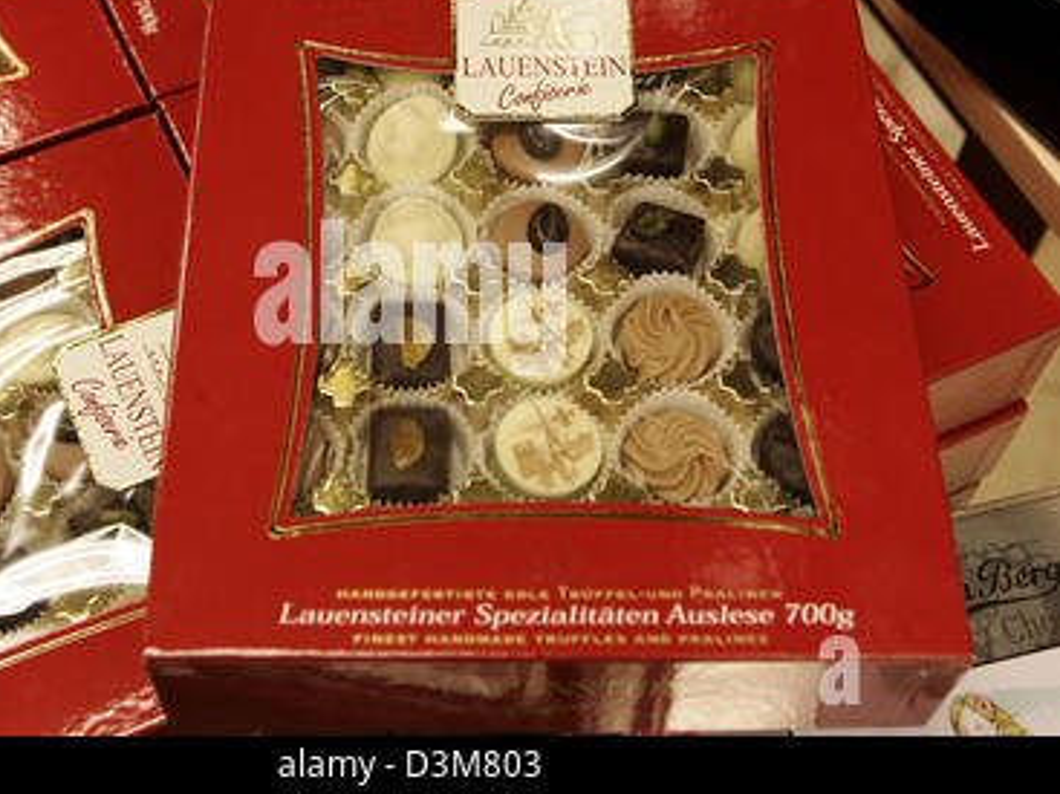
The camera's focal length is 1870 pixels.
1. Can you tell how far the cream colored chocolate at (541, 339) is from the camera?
0.573 m from the camera.
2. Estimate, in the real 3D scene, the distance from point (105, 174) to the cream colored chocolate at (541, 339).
Roughly 0.173 m in a straight line.
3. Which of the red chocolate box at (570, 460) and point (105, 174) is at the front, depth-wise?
The red chocolate box at (570, 460) is closer.
